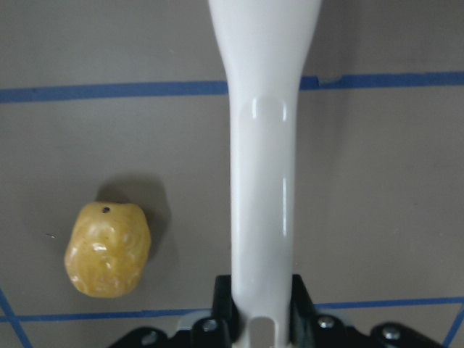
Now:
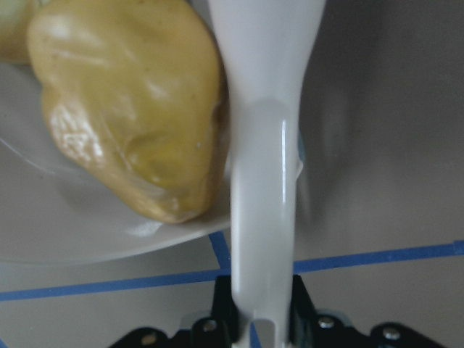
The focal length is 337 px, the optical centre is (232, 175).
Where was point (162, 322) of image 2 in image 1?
out of view
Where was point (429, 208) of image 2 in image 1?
[125, 294]
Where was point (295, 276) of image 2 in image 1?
on the gripper
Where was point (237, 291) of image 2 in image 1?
moved
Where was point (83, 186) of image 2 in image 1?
out of view
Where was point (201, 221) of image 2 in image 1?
out of view
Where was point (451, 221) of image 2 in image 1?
[138, 301]
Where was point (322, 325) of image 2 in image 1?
on the gripper
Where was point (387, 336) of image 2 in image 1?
on the gripper
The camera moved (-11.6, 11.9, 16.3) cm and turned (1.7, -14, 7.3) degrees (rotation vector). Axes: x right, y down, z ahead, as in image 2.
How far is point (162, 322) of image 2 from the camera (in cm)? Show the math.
Match in image 1: out of view, so can't triangulate
Depth ≈ 26.3 cm
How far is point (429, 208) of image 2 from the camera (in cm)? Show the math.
Match in image 1: (125, 294)
Lens distortion: small
Corrected for the turn = (125, 294) rotated by (-1.7, 14, -7.3) degrees = (226, 308)
Shift in x = 226 - 429 = -203 px
Pixels from centre = 226 - 232 = -6 px
Depth = (focal length × move right - pixels from centre × move ahead) / shift = (337 × (-11.6) - (-6) × 16.3) / (-203) = (-3909.2 - (-97.8)) / (-203) = -3811.4 / (-203) = 18.8 cm
